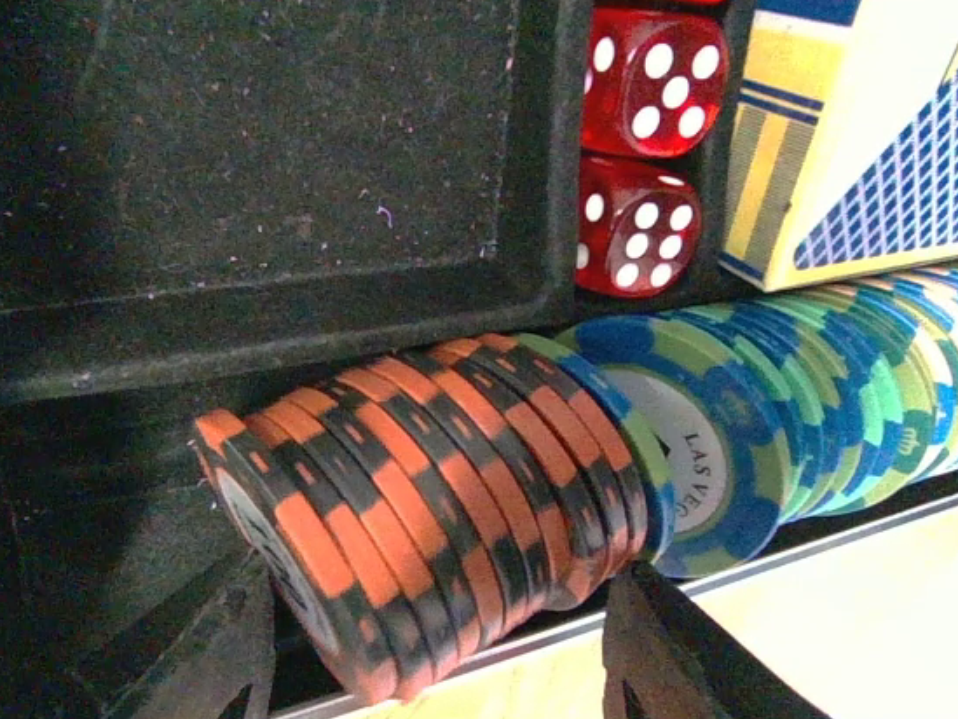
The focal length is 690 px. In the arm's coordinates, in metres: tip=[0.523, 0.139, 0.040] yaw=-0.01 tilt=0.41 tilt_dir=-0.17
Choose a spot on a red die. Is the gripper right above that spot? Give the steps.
Red die: at (639, 212)
Spot straight below the gripper: (446, 580)
Offset right in the image ~ 0.035 m
Offset up in the image ~ 0.043 m
Image right, in the arm's axes = (cos(yaw), sin(yaw)) = (cos(-0.01), sin(-0.01)) = (1.000, -0.010)
Image up, in the arm's axes = (-sin(yaw), cos(yaw)) = (0.010, 1.000)
Move = offset right * image right + offset up * image up = 0.035 * (1.000, -0.010) + 0.043 * (0.010, 1.000) = (0.035, 0.043) m
New position = tip + move = (0.523, 0.139) + (0.035, 0.043) = (0.558, 0.182) m
Distance to move = sqrt(0.035**2 + 0.043**2) = 0.055 m
Lined up (within 0.02 m)? 0.055 >= 0.02, so no
